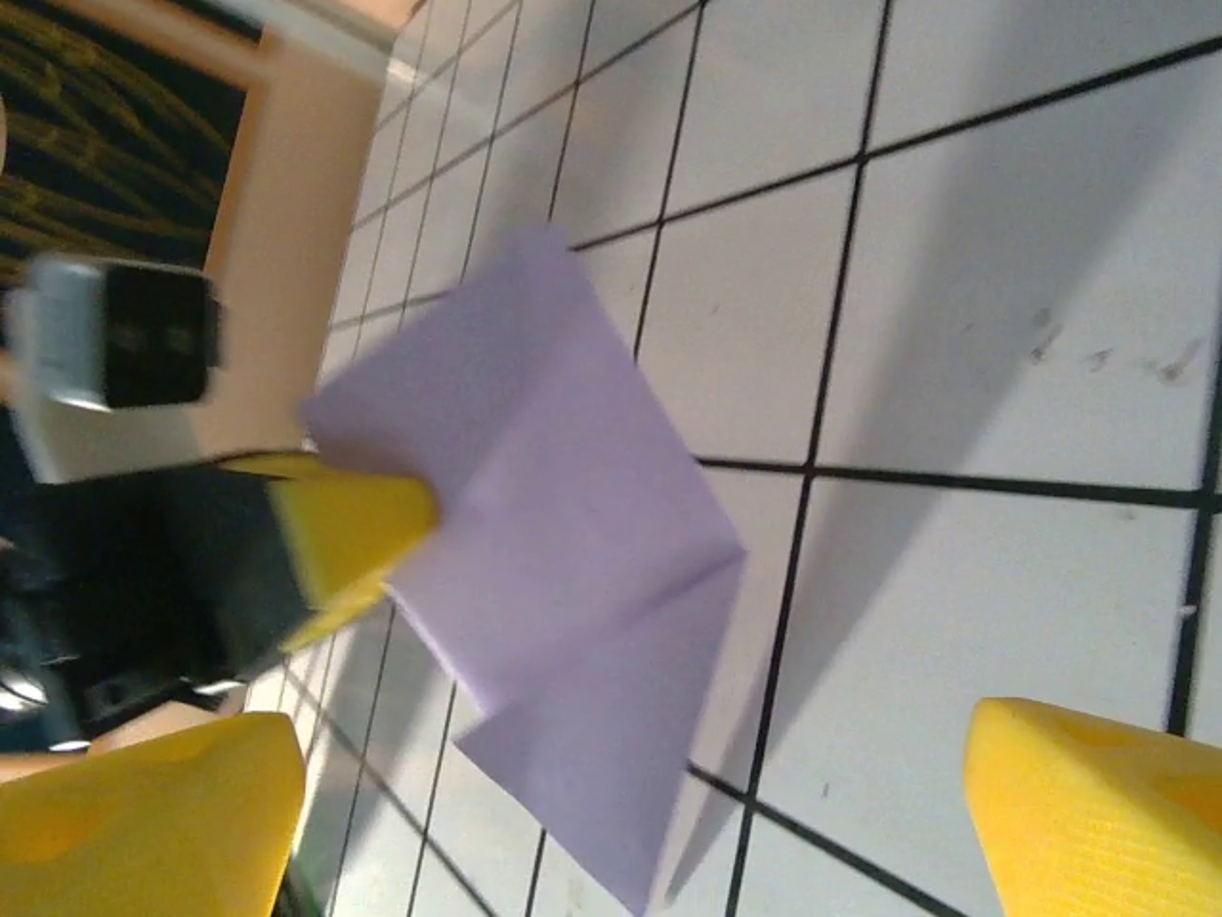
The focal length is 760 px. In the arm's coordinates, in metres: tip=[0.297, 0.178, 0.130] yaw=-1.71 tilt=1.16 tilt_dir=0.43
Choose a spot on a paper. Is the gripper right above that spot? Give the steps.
Paper: pixel (554, 554)
Where the gripper would land: (1058, 761)
Gap right in the image ≈ -0.082 m
Gap up in the image ≈ 0.052 m
Image right, in the arm's axes = (cos(yaw), sin(yaw)) = (cos(-1.71), sin(-1.71)) = (-0.139, -0.990)
Image up, in the arm's axes = (-sin(yaw), cos(yaw)) = (0.990, -0.139)
Move = gap right × image right + gap up × image up = -0.082 × (-0.139, -0.990) + 0.052 × (0.990, -0.139) = (0.063, 0.074) m
Goal = tip + move = (0.297, 0.178) + (0.063, 0.074) = (0.360, 0.252) m
Length of the move = √(0.063² + 0.074²) = 0.097 m
Lined up (within 0.02 m)? 0.097 ≥ 0.02, so no
